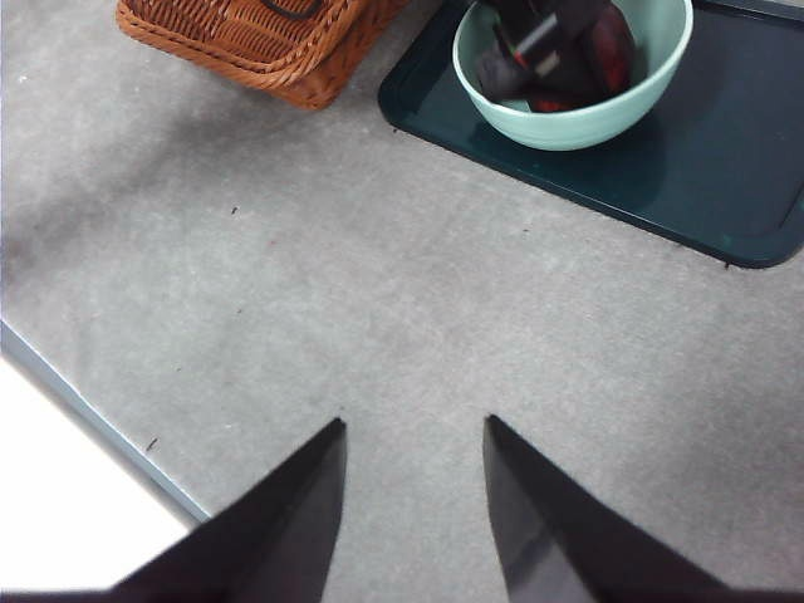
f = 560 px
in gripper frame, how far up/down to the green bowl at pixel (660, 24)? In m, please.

0.099 meters up.

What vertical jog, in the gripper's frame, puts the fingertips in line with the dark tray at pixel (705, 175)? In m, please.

0.024 meters up.

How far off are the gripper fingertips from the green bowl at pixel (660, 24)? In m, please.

About 0.281 meters.

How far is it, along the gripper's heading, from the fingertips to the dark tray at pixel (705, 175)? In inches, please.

About 8.0 inches.

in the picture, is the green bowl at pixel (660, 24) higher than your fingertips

Yes.

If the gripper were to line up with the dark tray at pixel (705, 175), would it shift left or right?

Right.

